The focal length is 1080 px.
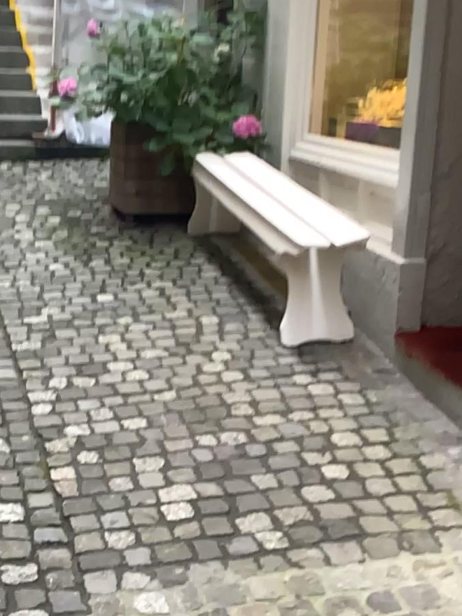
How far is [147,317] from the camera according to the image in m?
4.63

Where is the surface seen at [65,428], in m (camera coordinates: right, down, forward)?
(-0.55, 0.40, 3.55)

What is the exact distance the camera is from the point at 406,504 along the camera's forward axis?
10.2 feet

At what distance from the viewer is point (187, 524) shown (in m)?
3.00

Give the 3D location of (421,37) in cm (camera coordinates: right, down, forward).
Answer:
(69, -99, 412)

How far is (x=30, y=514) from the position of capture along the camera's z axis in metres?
3.01

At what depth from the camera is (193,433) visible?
353 cm

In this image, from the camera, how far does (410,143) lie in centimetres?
414

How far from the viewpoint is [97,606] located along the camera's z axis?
8.61 feet

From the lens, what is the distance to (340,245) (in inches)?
175

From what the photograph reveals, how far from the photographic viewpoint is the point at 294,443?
11.4 feet
